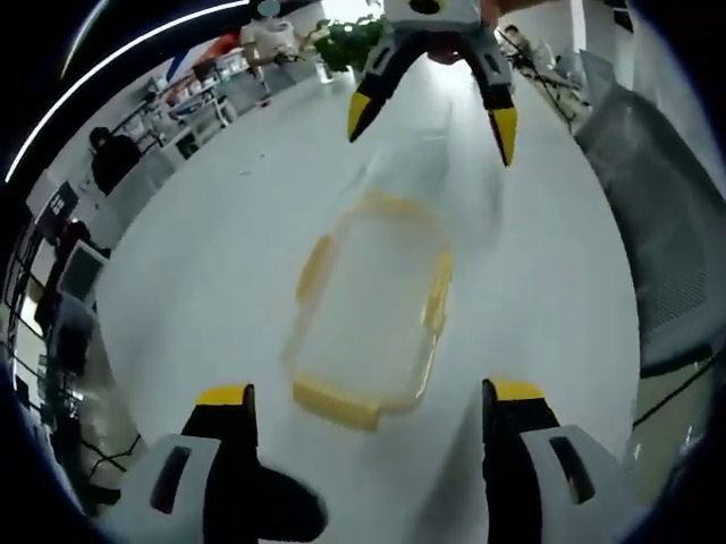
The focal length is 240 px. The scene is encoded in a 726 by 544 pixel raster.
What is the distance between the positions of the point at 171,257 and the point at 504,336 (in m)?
0.46

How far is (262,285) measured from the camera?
22.2 cm

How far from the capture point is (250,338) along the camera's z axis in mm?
193

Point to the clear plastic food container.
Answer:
(369, 312)

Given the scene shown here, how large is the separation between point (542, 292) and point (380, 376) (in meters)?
0.14

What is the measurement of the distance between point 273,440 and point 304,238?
0.19 m

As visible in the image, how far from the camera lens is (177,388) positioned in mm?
175

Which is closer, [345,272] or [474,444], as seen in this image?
[474,444]

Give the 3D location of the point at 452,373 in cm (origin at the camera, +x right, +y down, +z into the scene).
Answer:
(5.6, 6.8, 14.7)

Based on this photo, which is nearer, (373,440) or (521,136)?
(373,440)

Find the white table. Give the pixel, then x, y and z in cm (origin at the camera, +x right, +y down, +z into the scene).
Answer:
(204,283), at (-20.0, 1.3, 24.4)

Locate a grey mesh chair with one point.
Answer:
[669, 227]

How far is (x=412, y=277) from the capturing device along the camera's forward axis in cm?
19.3

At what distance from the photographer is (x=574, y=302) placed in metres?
0.15

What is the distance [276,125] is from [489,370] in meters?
0.68

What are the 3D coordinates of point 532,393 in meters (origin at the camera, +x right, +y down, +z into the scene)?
(0.071, 0.052, 0.077)

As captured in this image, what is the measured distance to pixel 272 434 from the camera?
143 millimetres

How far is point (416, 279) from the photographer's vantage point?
0.19 metres

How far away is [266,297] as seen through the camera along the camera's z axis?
0.698ft

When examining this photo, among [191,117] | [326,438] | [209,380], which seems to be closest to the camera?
[326,438]
